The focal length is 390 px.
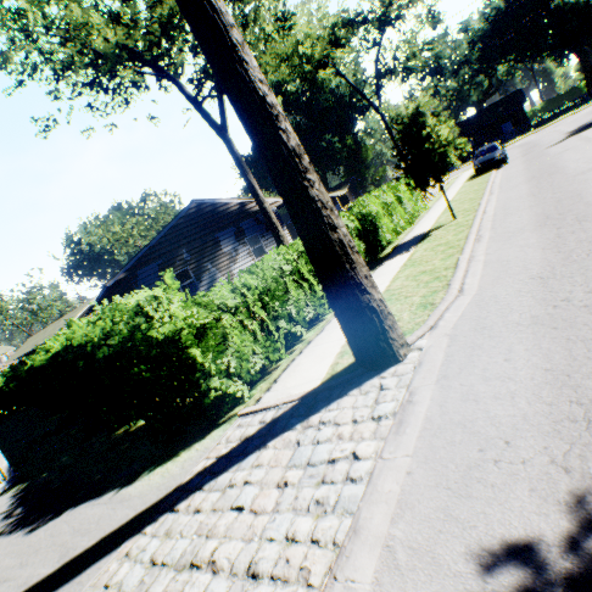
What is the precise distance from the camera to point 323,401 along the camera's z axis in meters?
6.03

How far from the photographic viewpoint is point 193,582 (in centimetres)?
368

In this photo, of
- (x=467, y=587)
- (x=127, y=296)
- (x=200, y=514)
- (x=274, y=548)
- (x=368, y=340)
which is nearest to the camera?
(x=467, y=587)

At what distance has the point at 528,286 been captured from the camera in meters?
6.51

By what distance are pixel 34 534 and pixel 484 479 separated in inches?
293

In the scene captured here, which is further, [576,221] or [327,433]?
[576,221]

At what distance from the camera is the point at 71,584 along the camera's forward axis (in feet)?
15.6

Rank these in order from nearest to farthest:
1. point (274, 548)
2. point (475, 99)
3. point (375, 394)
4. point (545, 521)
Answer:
point (545, 521)
point (274, 548)
point (375, 394)
point (475, 99)

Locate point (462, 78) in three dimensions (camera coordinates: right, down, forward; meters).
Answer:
(32.75, -43.07, 78.05)

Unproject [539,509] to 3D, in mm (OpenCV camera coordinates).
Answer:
(1725, 1523, 2846)

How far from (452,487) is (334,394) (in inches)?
111

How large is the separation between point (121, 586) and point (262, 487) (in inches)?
70.8

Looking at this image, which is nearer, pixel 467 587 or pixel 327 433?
pixel 467 587

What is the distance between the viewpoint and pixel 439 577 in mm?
2716

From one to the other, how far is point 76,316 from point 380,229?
138 ft

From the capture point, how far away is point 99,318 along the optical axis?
7.63 meters

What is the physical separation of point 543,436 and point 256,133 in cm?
506

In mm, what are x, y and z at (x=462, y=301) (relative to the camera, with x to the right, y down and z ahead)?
(3049, 100, 7294)

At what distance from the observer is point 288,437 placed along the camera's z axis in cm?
547

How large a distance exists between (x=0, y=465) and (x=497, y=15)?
249 feet

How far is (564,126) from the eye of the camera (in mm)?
31991

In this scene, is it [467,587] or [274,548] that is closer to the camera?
[467,587]

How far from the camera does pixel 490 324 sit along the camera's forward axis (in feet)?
19.3
